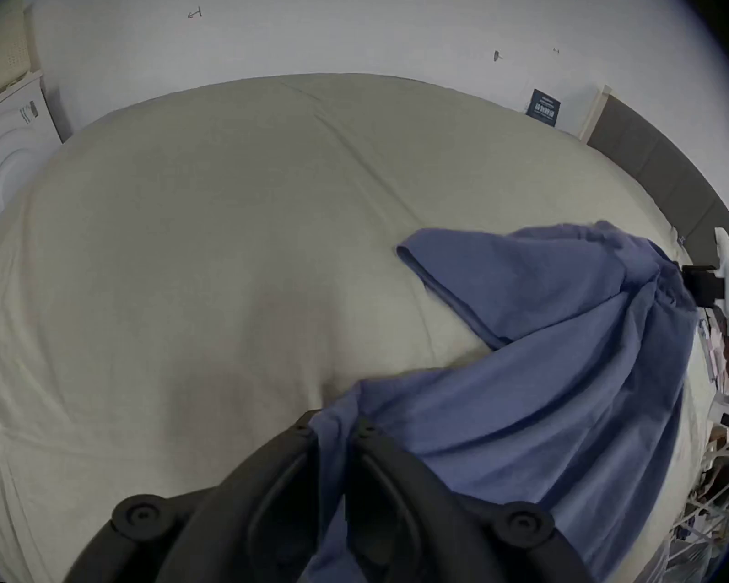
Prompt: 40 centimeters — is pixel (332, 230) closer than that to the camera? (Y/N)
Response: Y

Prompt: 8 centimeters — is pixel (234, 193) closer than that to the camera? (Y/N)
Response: N

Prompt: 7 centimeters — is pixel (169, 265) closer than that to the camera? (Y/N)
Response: N

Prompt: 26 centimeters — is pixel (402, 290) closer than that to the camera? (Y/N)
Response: Y

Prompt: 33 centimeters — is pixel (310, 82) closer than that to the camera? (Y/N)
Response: N

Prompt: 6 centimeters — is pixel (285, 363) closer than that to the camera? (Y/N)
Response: N

